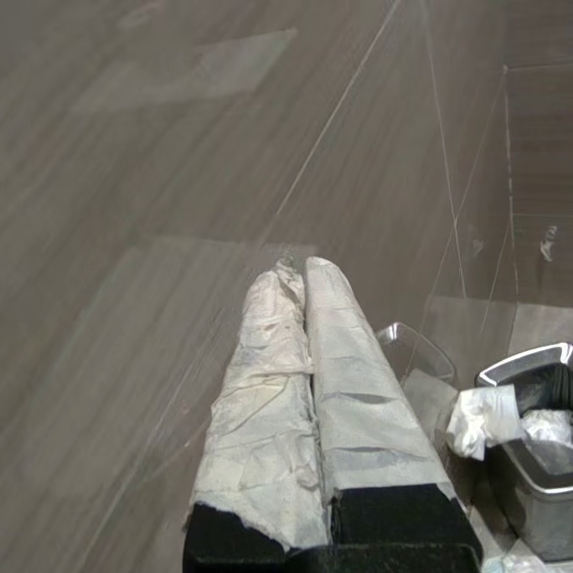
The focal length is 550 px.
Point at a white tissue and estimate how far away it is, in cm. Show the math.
Position in the image: (485, 420)
Edges: (475, 389), (488, 447)
Size in the image = √((488 - 475)² + (447 - 389)²) = 59 px
Physical size ≈ 8.6 cm
Depth = focal length · physical size / size in the image = 550 · 8.6 / 59 = 80.2 cm
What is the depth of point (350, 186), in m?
0.402
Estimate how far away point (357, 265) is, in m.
0.428
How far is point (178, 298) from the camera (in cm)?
24.8
